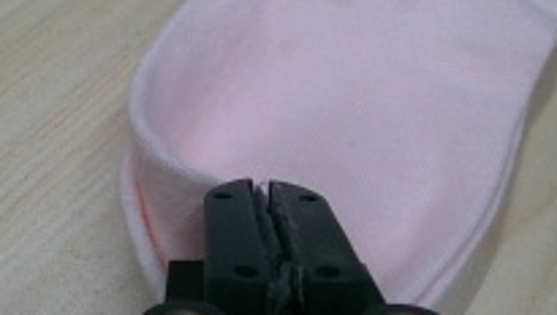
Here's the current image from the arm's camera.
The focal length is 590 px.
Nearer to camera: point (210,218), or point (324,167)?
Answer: Point (210,218).
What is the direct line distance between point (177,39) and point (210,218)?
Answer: 2.0 in.
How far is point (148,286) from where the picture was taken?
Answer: 3.9 in.
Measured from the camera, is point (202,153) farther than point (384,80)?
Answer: Nope.
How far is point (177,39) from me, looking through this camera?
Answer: 4.9 in.
